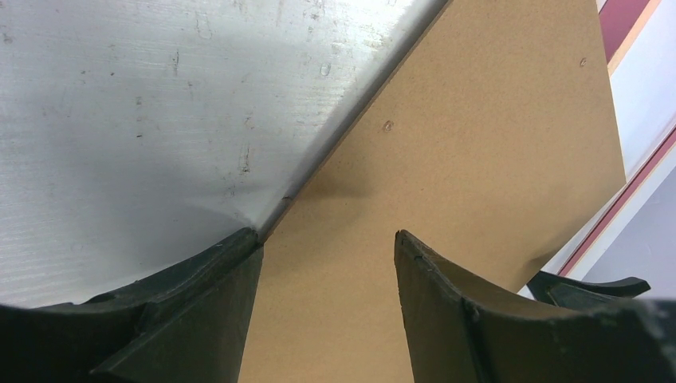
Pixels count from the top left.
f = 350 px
depth of the point at (282, 100)
Answer:
12.0 centimeters.
camera to the white table @ (159, 120) distance pls
Answer:
The white table @ (159, 120) sits about 10.2 centimeters away.
Is the point at (296, 250) in front of the point at (172, 58), as seen from the camera? Return a boolean.
Answer:
false
Compare the depth of the point at (135, 361) and the point at (351, 86). Which is farther?
Answer:
It's the point at (351, 86).
What distance is the point at (237, 38) from the camera at?
Answer:
Approximately 10.1 centimeters.
